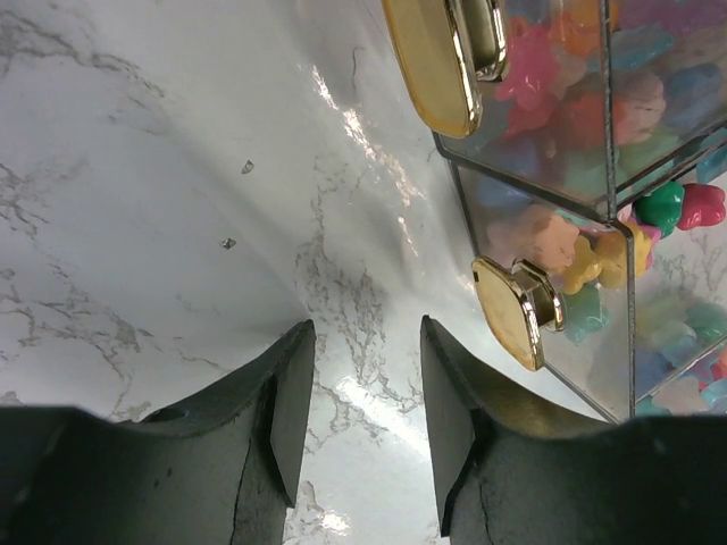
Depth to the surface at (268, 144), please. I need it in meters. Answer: 0.123
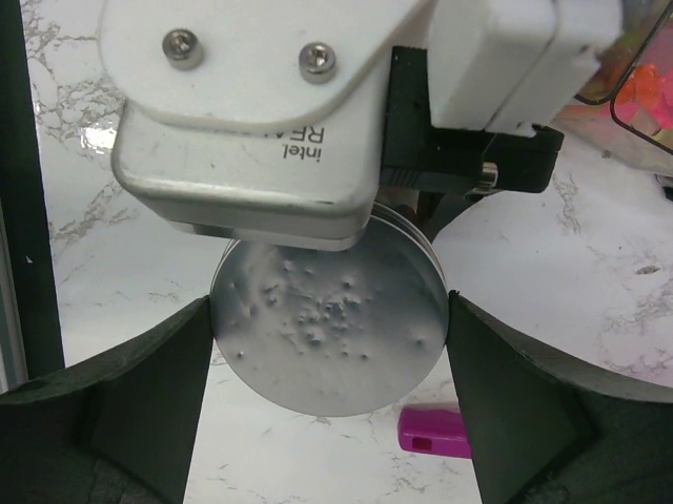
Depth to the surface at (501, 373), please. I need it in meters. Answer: 0.098
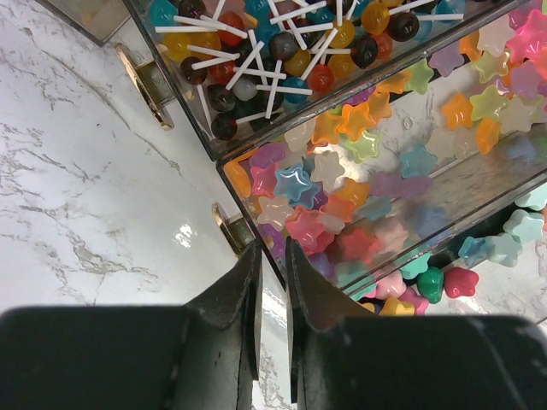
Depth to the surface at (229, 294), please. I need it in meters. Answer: 0.087
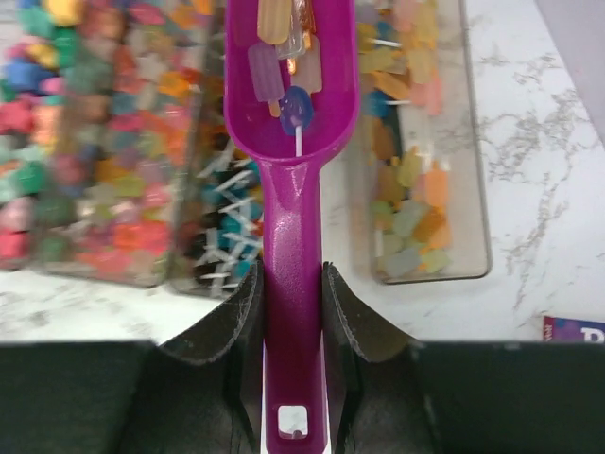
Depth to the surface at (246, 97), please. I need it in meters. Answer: 0.168
